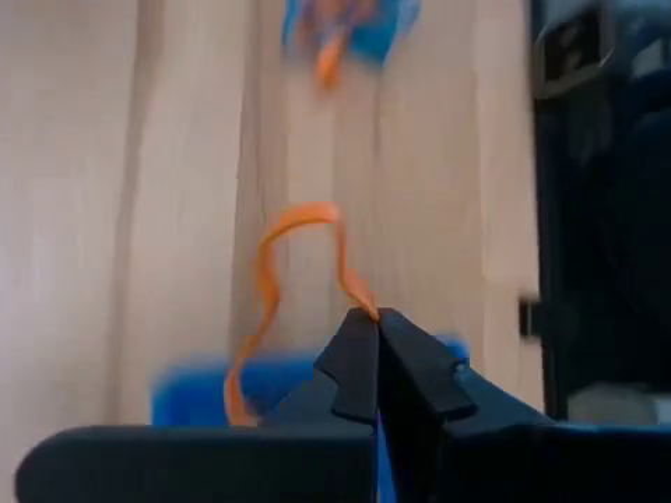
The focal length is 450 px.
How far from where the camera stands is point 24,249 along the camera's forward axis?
164mm

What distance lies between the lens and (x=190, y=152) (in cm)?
19.5

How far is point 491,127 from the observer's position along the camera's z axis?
0.274 metres

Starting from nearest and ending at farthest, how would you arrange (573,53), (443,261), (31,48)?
(31,48) → (443,261) → (573,53)

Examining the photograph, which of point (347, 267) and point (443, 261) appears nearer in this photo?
point (347, 267)

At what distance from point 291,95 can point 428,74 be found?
8.8 centimetres

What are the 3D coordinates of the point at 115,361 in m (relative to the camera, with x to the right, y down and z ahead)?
(-0.085, 0.042, 0.172)

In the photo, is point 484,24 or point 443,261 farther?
point 484,24

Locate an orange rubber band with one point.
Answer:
(273,282)

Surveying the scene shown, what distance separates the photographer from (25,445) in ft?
0.511

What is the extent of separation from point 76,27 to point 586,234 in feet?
0.973

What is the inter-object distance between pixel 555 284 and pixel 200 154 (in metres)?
0.217

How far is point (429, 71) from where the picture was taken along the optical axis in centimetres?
25.9

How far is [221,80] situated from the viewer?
0.206 meters

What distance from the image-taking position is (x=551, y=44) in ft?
0.916

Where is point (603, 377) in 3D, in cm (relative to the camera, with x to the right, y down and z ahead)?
(16.3, 7.7, 27.6)

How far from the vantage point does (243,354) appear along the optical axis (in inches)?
7.50

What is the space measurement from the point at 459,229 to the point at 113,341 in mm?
180
